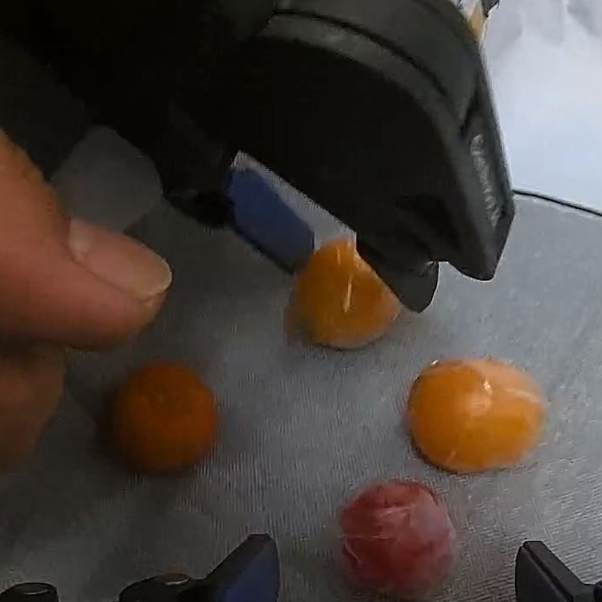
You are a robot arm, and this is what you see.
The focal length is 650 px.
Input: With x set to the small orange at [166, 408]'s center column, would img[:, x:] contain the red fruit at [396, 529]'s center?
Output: yes
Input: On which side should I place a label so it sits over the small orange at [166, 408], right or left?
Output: left
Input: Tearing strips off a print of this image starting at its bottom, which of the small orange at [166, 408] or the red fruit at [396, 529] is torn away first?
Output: the red fruit
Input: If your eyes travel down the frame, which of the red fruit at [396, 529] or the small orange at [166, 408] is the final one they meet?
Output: the red fruit
